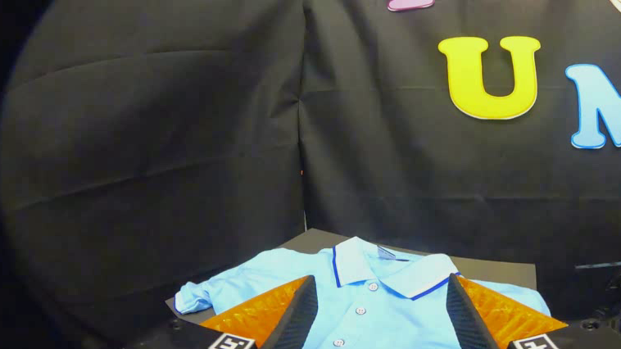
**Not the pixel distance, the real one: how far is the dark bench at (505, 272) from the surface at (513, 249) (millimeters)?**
Approximately 569 millimeters

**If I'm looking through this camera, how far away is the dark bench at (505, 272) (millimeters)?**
Approximately 239 millimeters

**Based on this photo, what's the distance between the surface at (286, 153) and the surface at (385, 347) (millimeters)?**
Approximately 772 millimeters

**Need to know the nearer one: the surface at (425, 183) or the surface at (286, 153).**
The surface at (425, 183)

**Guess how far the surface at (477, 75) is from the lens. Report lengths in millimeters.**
Approximately 612 millimeters

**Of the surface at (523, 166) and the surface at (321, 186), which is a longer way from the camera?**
The surface at (321, 186)

